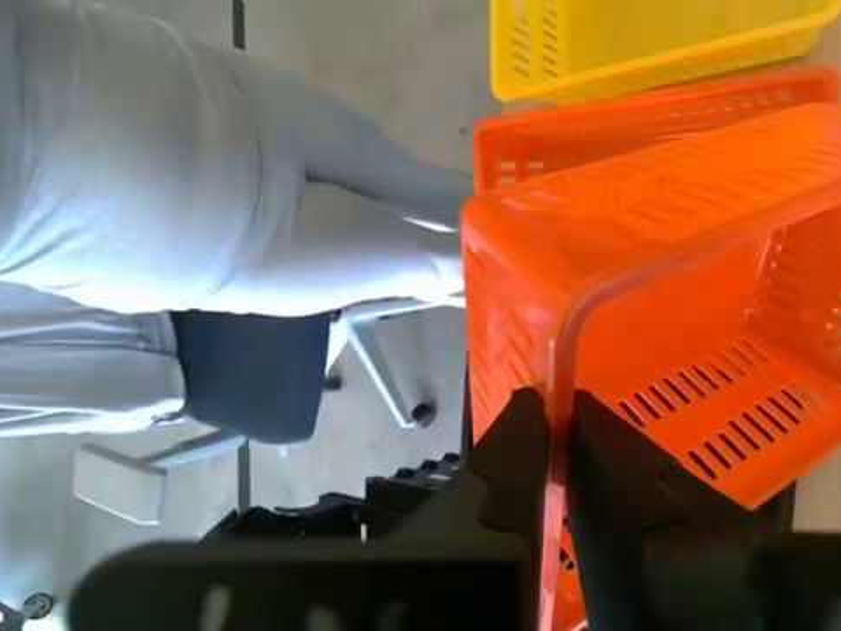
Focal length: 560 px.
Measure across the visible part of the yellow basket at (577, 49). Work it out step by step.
Real size ≈ 15.0 cm
Edge pixels: (491, 51), (806, 51)
Size in the image = 806 - 491 = 315 px
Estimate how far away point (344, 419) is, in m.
1.534
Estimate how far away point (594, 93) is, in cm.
26.7
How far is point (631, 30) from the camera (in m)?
0.309
